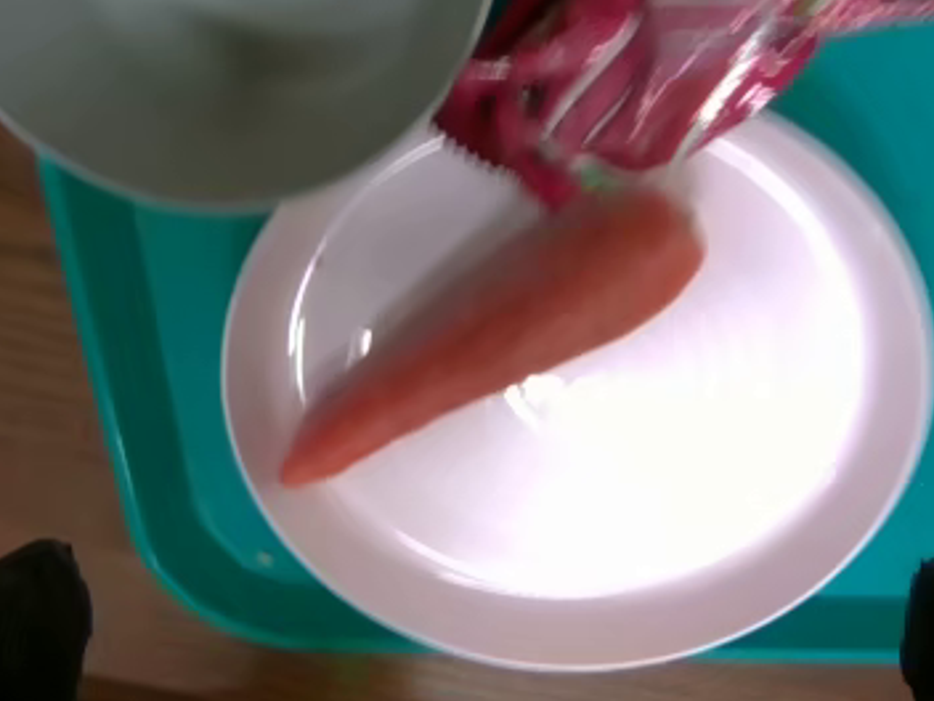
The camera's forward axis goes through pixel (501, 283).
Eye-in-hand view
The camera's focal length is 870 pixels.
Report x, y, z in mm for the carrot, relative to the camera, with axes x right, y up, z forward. 21, 1, 203
